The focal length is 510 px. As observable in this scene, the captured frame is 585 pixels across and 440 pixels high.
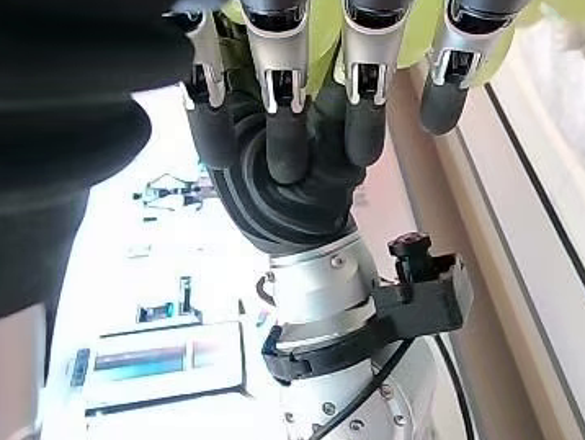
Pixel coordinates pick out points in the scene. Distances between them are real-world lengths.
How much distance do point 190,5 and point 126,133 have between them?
0.048ft

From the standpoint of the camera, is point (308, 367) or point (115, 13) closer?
point (115, 13)

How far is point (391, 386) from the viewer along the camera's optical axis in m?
0.259

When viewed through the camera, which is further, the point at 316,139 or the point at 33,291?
the point at 316,139

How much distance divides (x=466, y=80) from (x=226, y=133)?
0.313ft

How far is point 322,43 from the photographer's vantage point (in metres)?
0.227

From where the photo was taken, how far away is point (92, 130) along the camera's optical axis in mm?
54

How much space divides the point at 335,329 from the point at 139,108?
21.3cm

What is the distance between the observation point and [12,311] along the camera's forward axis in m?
0.056

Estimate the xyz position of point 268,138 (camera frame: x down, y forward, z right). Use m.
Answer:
(-0.031, 0.203, -0.008)

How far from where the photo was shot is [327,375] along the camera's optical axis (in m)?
0.259

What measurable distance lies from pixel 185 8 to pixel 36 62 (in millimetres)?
17

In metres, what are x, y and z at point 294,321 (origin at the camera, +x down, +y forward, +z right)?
(0.054, 0.265, 0.002)

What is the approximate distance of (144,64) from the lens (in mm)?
55

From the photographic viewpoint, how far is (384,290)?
0.260 metres

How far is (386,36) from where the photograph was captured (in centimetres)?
14.4

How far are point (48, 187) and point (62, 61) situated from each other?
0.012 meters

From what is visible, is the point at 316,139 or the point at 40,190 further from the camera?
the point at 316,139

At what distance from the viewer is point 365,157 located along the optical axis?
0.203 meters

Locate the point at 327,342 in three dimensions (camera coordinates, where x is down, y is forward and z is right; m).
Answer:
(0.063, 0.257, 0.018)
